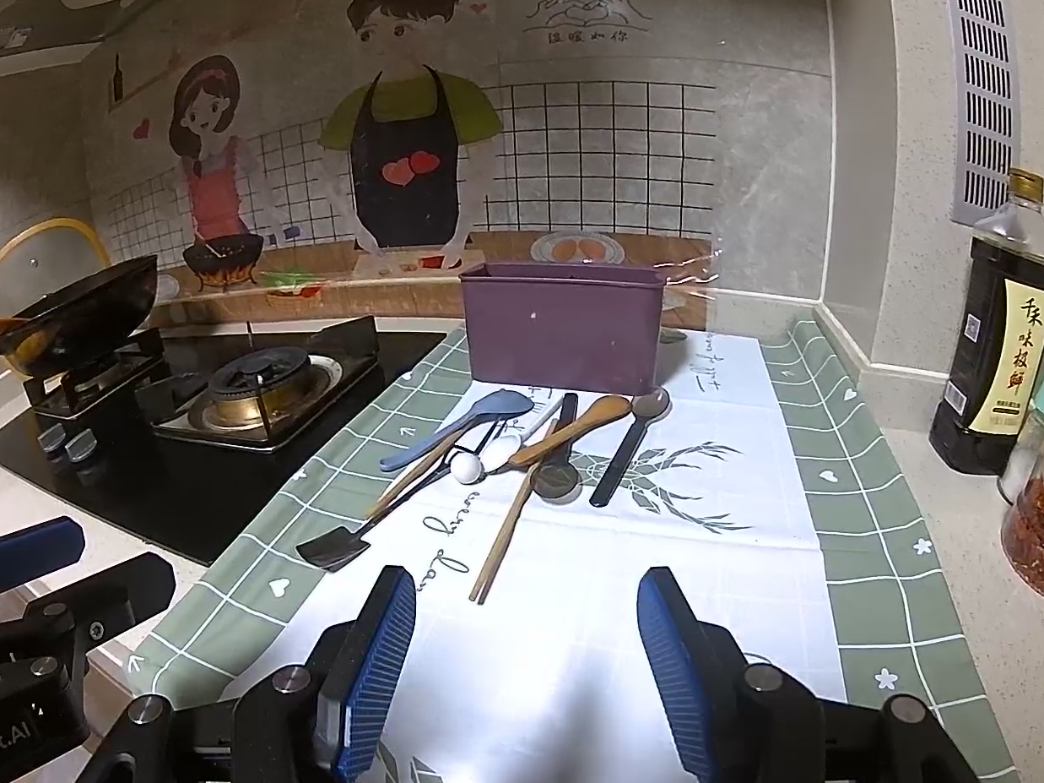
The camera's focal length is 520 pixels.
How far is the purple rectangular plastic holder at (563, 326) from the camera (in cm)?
48.5
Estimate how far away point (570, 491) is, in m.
0.362
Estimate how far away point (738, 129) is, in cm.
48.8
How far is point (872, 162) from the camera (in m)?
0.358
